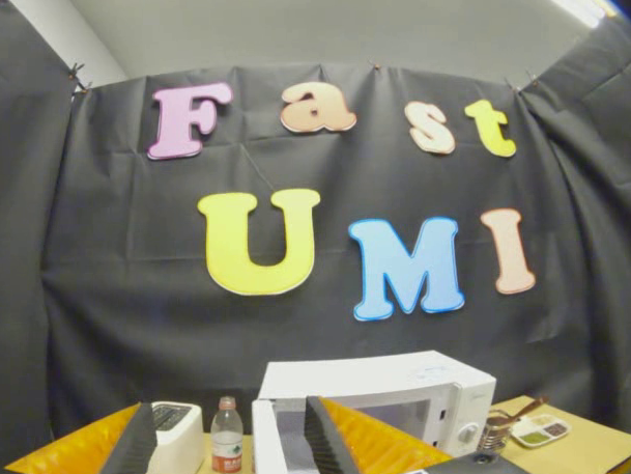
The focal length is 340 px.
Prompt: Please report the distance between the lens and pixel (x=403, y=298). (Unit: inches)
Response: approx. 36.9 in

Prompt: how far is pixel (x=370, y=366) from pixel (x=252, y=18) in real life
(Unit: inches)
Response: approx. 106.4 in

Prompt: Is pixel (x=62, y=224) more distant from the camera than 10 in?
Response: yes

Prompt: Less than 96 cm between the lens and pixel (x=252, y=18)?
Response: no

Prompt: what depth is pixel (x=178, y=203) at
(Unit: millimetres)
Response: approx. 926 mm

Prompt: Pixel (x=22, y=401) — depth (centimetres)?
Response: approx. 50.4 cm

